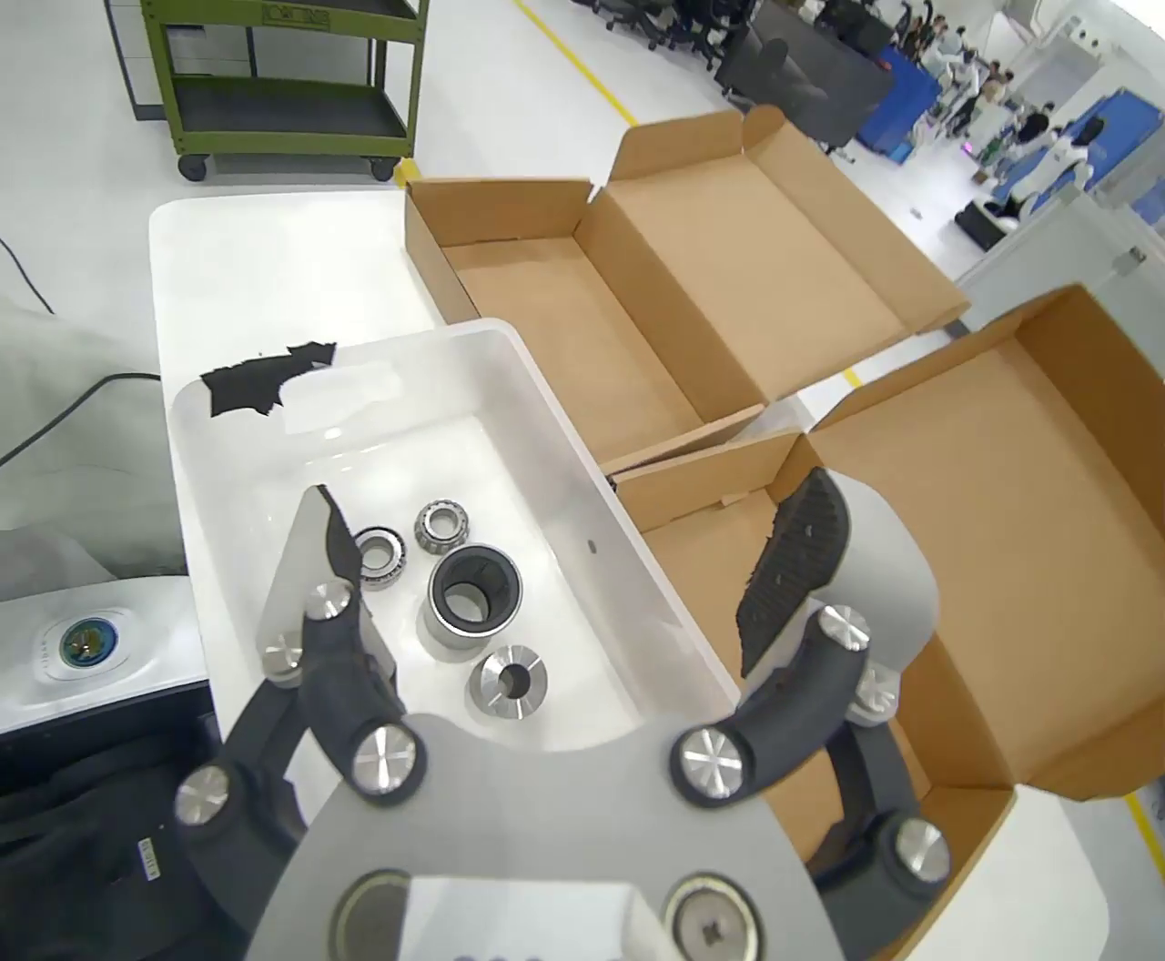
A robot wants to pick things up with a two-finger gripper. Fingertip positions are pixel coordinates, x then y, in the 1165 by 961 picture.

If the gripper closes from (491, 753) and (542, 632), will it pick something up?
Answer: Yes

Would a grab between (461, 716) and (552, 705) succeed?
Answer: Yes

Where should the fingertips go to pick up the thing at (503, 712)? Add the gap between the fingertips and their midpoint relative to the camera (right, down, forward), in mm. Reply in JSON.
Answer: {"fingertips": [[452, 723], [551, 649]], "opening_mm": 70, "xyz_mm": [-40, 134, 260]}

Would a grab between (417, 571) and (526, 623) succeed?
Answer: Yes

